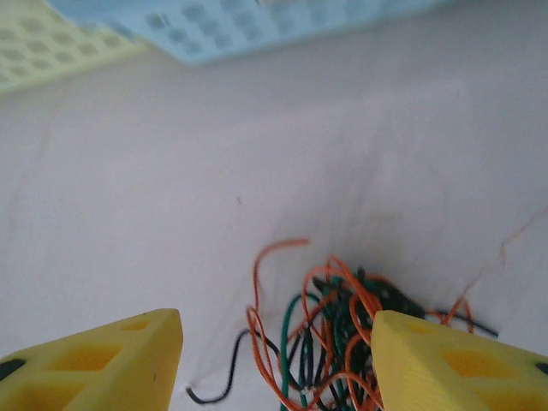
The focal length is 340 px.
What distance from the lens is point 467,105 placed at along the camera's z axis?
154 mm

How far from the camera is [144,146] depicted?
192 millimetres

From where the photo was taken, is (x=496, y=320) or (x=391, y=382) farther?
(x=496, y=320)

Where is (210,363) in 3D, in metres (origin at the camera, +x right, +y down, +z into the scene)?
(-0.036, 0.092, 0.194)

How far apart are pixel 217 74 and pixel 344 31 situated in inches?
2.69

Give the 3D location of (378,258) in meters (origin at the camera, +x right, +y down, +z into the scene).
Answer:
(0.053, 0.026, 0.168)

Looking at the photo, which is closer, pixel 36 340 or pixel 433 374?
pixel 433 374

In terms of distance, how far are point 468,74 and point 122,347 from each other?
17.2cm

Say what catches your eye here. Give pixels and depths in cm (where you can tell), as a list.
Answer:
- cables [330, 330]
- green basket [43, 51]: 16.1 cm
- blue basket [257, 26]: 14.2 cm

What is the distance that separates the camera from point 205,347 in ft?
0.637

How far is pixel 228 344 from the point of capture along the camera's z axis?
190 mm

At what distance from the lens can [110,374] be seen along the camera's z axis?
0.061 m

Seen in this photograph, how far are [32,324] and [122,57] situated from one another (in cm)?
18.2

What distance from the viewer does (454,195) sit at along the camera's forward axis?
0.158 meters

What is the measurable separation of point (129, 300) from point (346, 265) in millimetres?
131

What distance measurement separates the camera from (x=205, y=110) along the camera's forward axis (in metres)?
0.182

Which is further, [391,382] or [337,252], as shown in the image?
[337,252]

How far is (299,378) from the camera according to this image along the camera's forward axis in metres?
0.178
